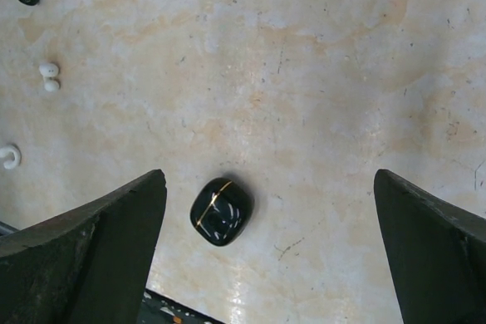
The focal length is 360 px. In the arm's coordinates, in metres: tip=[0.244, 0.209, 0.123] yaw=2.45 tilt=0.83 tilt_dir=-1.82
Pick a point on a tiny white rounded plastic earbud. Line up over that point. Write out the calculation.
Tiny white rounded plastic earbud: pixel (11, 164)
Spot straight below the gripper: (340, 137)
Error right in the image: about -0.375 m
Error up in the image: about -0.058 m
Image right, in the arm's axes = (cos(yaw), sin(yaw)) = (cos(2.45), sin(2.45)) = (-0.770, 0.638)
Image up, in the arm's axes = (-sin(yaw), cos(yaw)) = (-0.638, -0.770)
Move = error right * image right + error up * image up = -0.375 * (-0.770, 0.638) + (-0.058) * (-0.638, -0.770) = (0.326, -0.195) m
New position = tip + move = (0.244, 0.209) + (0.326, -0.195) = (0.570, 0.014) m
Distance to move = sqrt(0.326^2 + (-0.195)^2) = 0.380 m
Lined up already (within 0.02 m)? 0.380 >= 0.02, so no
